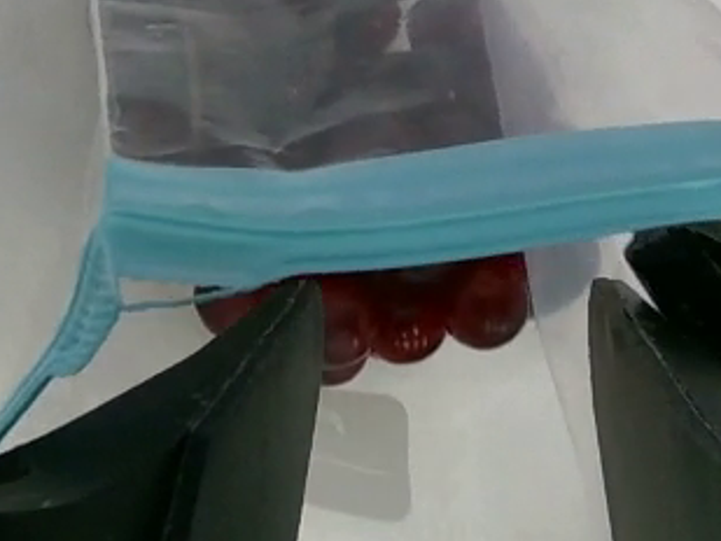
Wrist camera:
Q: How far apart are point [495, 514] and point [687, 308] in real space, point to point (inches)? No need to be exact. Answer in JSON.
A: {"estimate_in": 8}
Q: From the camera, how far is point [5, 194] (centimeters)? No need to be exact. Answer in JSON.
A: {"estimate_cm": 21}
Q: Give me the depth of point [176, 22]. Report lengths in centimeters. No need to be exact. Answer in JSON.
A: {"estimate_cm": 22}
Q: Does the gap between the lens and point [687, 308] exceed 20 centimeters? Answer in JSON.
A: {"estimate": false}
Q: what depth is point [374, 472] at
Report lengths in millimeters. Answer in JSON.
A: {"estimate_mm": 291}
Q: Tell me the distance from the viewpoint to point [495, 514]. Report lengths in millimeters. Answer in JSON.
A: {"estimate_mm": 325}
